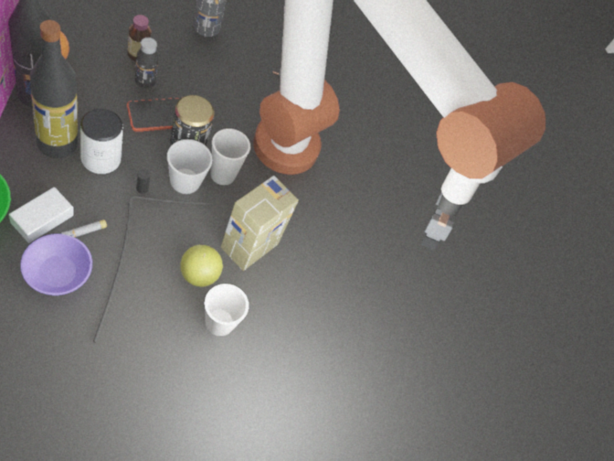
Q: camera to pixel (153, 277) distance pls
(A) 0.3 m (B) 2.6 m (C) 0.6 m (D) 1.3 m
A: (D)
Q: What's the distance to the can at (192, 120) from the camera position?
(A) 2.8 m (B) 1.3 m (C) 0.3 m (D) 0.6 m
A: (B)
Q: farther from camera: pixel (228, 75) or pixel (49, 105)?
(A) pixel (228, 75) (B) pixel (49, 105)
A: (A)
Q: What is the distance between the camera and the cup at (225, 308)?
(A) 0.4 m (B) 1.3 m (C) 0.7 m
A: (B)
